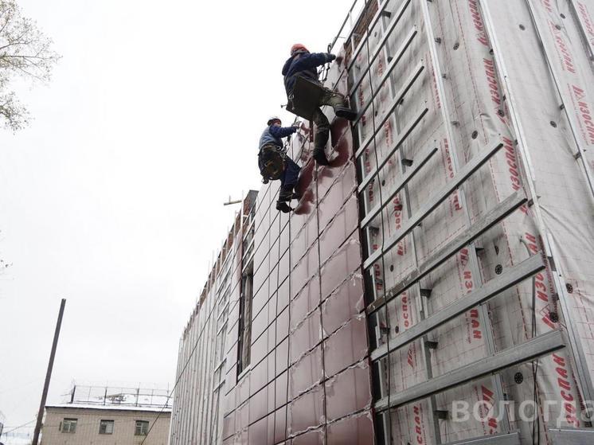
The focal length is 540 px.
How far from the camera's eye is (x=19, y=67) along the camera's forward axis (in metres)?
10.5

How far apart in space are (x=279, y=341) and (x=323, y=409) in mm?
2707

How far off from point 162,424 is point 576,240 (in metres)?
40.3

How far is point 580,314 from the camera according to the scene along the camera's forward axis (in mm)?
3643

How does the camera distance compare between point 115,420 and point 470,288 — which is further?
point 115,420

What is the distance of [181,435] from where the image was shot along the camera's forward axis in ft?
70.1

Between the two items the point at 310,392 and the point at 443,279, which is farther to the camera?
the point at 310,392

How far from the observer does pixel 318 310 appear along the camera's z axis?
7.72 meters

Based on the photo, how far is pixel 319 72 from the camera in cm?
905

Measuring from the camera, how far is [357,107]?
7492 millimetres

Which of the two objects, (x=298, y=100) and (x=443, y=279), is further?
(x=298, y=100)

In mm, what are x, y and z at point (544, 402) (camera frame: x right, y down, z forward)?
(1619, 1179, 3523)

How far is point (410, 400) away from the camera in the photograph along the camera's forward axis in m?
4.87

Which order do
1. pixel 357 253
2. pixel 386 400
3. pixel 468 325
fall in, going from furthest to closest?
pixel 357 253, pixel 386 400, pixel 468 325

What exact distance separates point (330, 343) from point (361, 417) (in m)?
1.32

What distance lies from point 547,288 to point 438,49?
9.33 feet

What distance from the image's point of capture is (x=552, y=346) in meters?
3.37

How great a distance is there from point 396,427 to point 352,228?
2503mm

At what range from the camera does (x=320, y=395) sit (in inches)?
280

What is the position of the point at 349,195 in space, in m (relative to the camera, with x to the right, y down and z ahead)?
(0.70, -0.36, 7.14)

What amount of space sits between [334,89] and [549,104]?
418 cm

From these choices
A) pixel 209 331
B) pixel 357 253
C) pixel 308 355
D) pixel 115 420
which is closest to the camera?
pixel 357 253

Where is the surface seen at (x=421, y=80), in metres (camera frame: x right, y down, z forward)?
(1.32, -1.51, 5.71)
